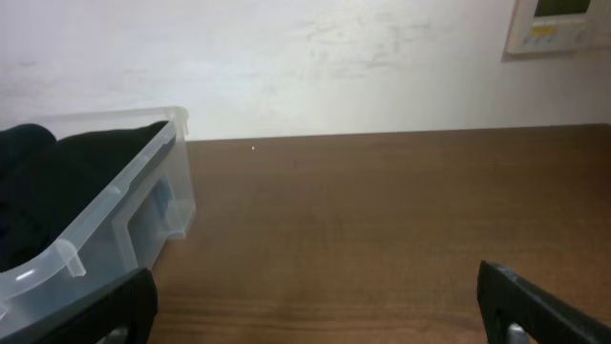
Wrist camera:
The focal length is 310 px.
Which direction and how far sideways to align the fingertips with the garment at pixel (58,180)?
Options: 192 millimetres to the left | 192 millimetres to the right
192 millimetres to the left
Robot self-check: advance 300 millimetres in gripper direction; still short of the garment at pixel (58,180)?
Options: No | Yes
No
In this picture, how far from the camera is the container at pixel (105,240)?
Options: 126 millimetres | 221 millimetres | 387 millimetres | 72 millimetres
221 millimetres
Relative to my fingertips, how far to the side is the container?
Options: 143 millimetres to the left | 143 millimetres to the right
143 millimetres to the left
